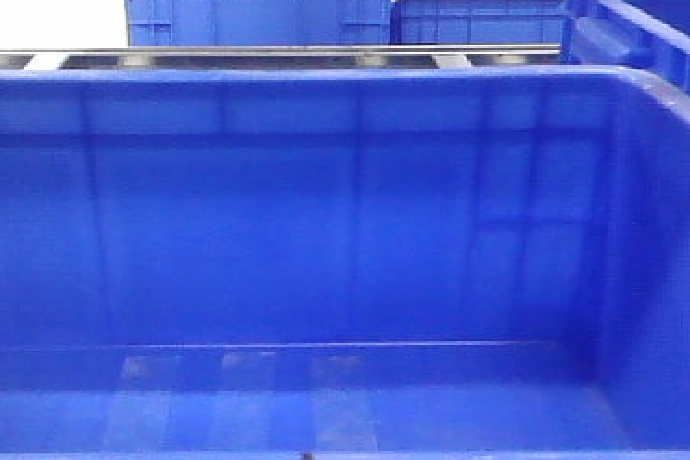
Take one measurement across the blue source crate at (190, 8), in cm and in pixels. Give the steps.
Actual size ≈ 42.7 cm
Edge pixels: (127, 9), (390, 6)
Size in pixels = sqrt((390 - 127)^2 + (9 - 6)^2) = 263 px
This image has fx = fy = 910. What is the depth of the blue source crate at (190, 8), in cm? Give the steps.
Depth = focal length * actual size / size in pixels = 910 * 42.7 / 263 = 147.7 cm
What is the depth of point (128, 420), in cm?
47.4
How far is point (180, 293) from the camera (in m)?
0.510
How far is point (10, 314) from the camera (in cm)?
51.4
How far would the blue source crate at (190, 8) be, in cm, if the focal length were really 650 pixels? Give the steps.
Depth = focal length * actual size / size in pixels = 650 * 42.7 / 263 = 105.5 cm
